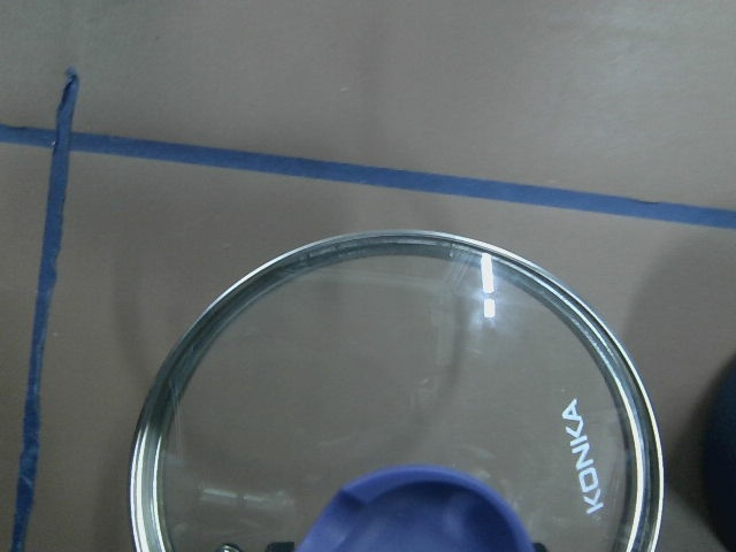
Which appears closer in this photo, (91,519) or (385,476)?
(385,476)

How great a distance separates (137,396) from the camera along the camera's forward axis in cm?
28.2

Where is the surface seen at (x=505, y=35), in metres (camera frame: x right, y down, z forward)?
(0.072, -0.129, 0.282)

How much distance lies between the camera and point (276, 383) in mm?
270

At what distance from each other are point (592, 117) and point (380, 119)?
0.113m

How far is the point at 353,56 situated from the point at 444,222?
0.326 ft

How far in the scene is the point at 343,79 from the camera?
11.09 inches

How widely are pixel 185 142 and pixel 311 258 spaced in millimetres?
122

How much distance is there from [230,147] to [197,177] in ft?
0.077

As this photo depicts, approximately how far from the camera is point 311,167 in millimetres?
282

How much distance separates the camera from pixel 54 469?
0.926ft

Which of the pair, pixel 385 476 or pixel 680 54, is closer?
pixel 385 476

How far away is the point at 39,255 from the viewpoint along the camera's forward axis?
0.282 m

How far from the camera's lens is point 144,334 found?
0.282m

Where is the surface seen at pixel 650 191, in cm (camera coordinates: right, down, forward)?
(14.9, -4.7, 28.3)

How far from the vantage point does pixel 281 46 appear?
28.1 centimetres

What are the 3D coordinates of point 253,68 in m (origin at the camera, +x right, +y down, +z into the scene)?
(-0.060, -0.111, 0.281)

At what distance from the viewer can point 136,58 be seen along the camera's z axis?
281mm

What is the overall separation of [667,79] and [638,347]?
0.469ft

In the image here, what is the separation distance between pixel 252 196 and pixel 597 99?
7.45 inches

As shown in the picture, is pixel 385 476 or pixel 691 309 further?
pixel 691 309
